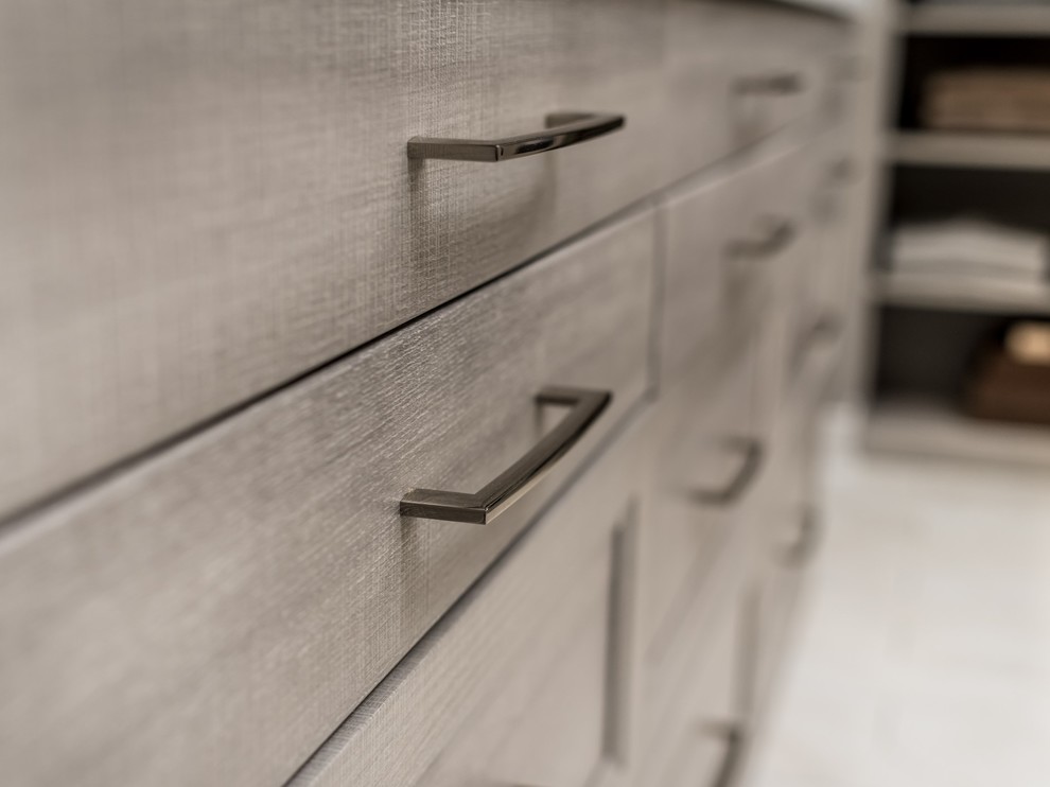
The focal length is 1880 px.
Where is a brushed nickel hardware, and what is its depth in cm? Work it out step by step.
Location: (521, 142)
Edges: (408, 157), (625, 121)
Span in pixels = √((625 - 408)² + (157 - 121)²) = 220 px
Physical span ≈ 8.0 cm
Distance from the camera = focal length · physical span / span in pixels = 1880 · 8.0 / 220 = 68.4 cm
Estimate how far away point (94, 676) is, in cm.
56.6
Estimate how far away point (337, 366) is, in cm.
63.7
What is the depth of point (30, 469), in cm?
55.0
